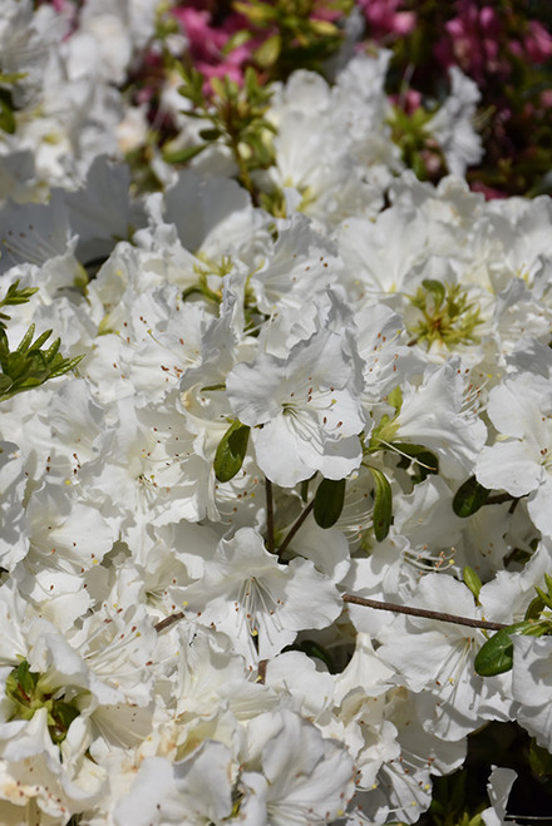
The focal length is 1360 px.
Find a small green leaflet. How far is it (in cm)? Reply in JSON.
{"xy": [382, 504], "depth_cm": 48.8}
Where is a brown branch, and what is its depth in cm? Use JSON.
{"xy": [423, 613], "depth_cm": 47.8}
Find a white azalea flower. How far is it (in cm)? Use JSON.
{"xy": [301, 410], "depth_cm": 47.9}
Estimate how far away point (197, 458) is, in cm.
49.3
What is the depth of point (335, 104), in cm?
68.1
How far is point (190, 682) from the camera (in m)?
0.463
